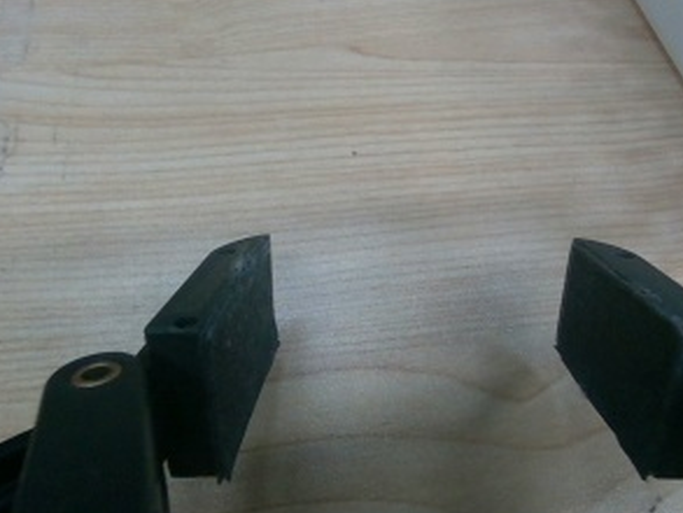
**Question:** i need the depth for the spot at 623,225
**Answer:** about 130 millimeters

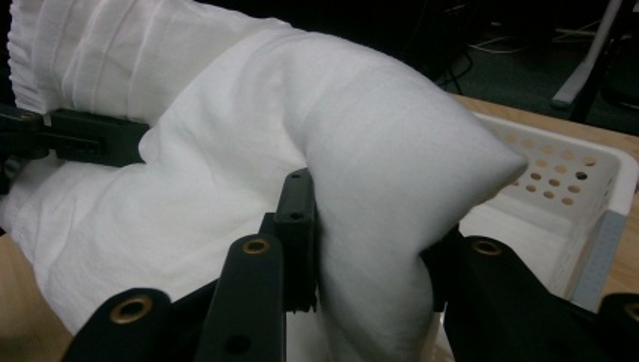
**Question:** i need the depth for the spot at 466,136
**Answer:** about 68 millimeters

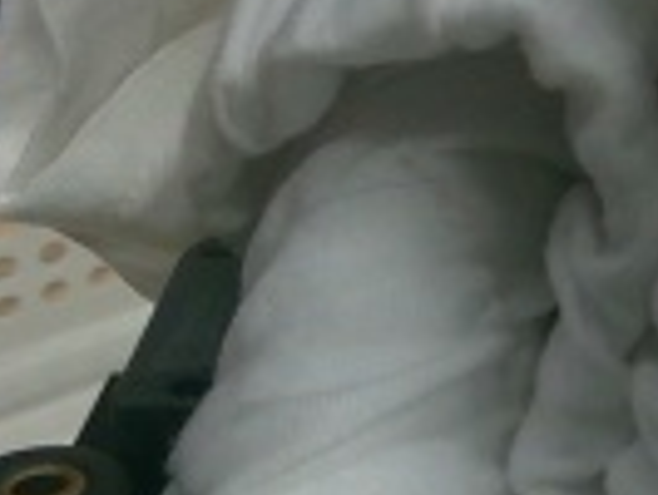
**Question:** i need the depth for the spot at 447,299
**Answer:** about 76 millimeters

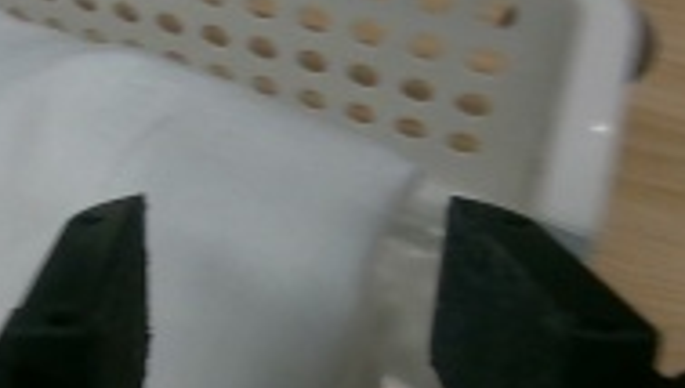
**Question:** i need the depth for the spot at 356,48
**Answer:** about 213 millimeters

